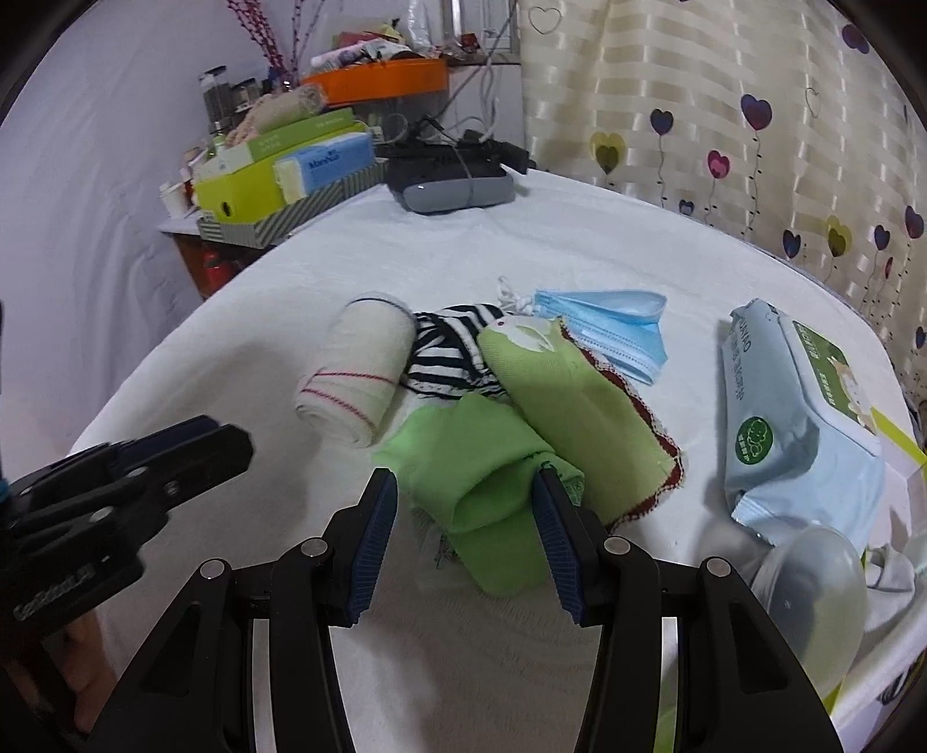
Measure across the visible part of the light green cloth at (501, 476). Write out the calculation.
Actual span ≈ 4.8 cm
Edges: (440, 527), (544, 441)
Span in pixels = √((544 − 440)² + (527 − 441)²) = 135 px
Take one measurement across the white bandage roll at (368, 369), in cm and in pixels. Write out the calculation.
Actual span ≈ 4.1 cm
Edges: (321, 348), (398, 383)
Span in pixels = √((398 − 321)² + (383 − 348)²) = 85 px
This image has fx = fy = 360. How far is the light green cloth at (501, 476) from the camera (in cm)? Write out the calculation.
Distance from the camera = focal length × actual span ÷ span in pixels = 360 × 4.8 ÷ 135 = 12.8 cm
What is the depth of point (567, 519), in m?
0.088
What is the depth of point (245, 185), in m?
0.357
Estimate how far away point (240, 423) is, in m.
0.186
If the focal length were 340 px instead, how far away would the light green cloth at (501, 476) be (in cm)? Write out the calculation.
Distance from the camera = focal length × actual span ÷ span in pixels = 340 × 4.8 ÷ 135 = 12.1 cm
